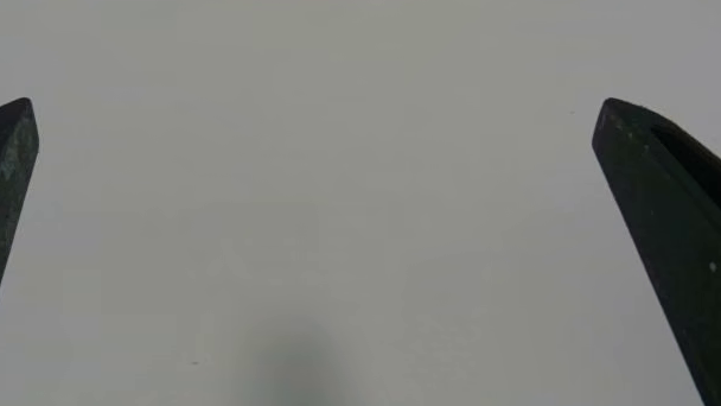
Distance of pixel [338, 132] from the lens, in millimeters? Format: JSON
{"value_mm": 275}
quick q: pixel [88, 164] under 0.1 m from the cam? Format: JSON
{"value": false}
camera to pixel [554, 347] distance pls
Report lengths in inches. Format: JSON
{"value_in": 8.8}
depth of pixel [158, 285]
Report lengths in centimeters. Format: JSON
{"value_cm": 22.2}
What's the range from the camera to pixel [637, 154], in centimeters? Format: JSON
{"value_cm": 11.8}
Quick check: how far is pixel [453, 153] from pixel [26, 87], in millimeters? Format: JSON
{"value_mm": 161}
